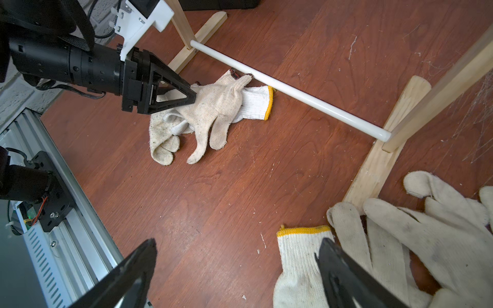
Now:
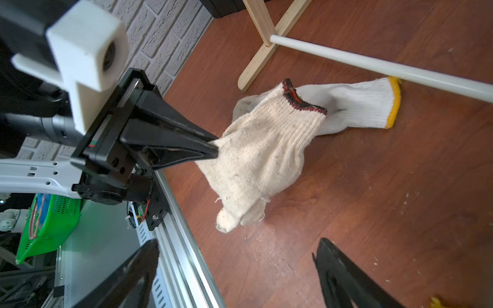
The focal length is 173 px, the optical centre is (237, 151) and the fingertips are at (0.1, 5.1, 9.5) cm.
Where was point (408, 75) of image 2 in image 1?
[278, 87]
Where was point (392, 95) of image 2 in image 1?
[268, 97]
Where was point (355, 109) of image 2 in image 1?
[247, 105]
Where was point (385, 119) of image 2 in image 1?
[264, 113]
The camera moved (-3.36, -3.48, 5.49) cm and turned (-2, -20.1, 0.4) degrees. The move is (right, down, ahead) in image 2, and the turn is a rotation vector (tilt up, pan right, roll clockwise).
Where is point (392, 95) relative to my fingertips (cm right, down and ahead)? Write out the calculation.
In image 1: (268, 97)
Lens distortion: small
Corrected for the turn = (268, 97) rotated by (2, 20.1, -0.4) degrees = (338, 82)
Parallax in x = 338 - 392 = -54 px
Pixels from centre = 338 - 237 = 101 px
Depth = (focal length × move right - pixels from centre × move ahead) / parallax = (173 × (-3.36) - 101 × 5.49) / (-54) = (-581.28 - 554.49) / (-54) = -1135.77 / (-54) = 21.0 cm
Right of the camera ≈ 18.9 cm
Down from the camera ≈ -6.4 cm
From the fingertips = (right, down, depth) - fingertips = (18.9, -6.4, 21.0) - (0.1, 5.1, 9.5) = (18.8, -11.5, 11.5) cm
Would the fingertips close on that exact spot? no
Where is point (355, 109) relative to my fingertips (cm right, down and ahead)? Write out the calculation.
In image 1: (247, 105)
Lens distortion: small
Corrected for the turn = (247, 105) rotated by (2, 20.1, -0.4) degrees = (312, 94)
Parallax in x = 312 - 355 = -43 px
Pixels from centre = 312 - 237 = 75 px
Depth = (focal length × move right - pixels from centre × move ahead) / parallax = (173 × (-3.36) - 75 × 5.49) / (-43) = (-581.28 - 411.75) / (-43) = -993.03 / (-43) = 23.1 cm
Right of the camera ≈ 15.7 cm
Down from the camera ≈ -5.2 cm
From the fingertips = (right, down, depth) - fingertips = (15.7, -5.2, 23.1) - (0.1, 5.1, 9.5) = (15.6, -10.3, 13.6) cm
Would the fingertips close on that exact spot? no
